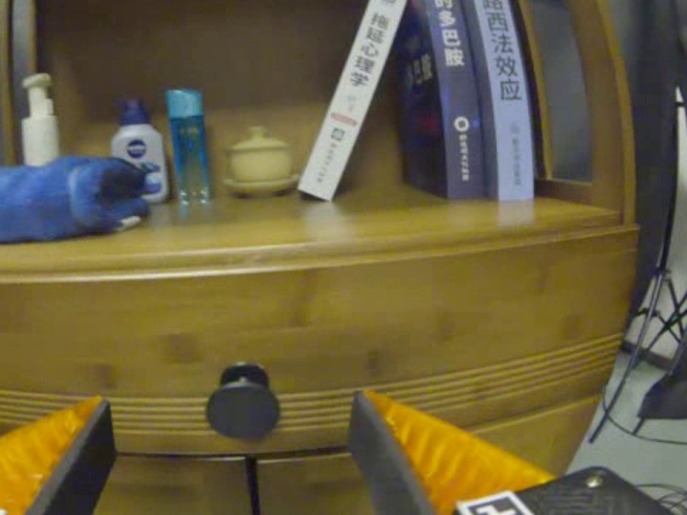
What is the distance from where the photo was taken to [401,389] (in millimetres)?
272

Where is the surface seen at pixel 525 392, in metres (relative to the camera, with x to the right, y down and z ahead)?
(0.130, 0.106, 0.296)

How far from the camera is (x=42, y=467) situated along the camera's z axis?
88 millimetres

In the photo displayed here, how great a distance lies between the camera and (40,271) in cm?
22.2

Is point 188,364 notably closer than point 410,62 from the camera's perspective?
Yes

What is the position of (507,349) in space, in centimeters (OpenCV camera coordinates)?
(10.6, 6.7, 28.1)

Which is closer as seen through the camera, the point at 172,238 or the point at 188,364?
the point at 188,364

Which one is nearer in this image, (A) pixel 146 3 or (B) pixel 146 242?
(B) pixel 146 242

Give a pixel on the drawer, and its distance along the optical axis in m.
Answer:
(112, 344), 0.229 m

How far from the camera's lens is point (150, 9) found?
0.491 meters

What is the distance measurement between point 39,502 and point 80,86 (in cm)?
59.3

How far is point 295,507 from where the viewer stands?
0.285 metres

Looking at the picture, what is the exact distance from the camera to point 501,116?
0.359 metres

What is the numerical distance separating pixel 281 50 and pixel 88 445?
571mm

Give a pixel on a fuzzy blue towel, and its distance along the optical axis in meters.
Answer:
[26,202], 0.261 meters

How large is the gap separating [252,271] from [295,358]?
6.2cm

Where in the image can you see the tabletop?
(312, 228)

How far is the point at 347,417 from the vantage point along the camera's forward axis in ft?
0.881

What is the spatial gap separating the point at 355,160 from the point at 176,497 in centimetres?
47.9

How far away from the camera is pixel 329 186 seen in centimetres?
43.2
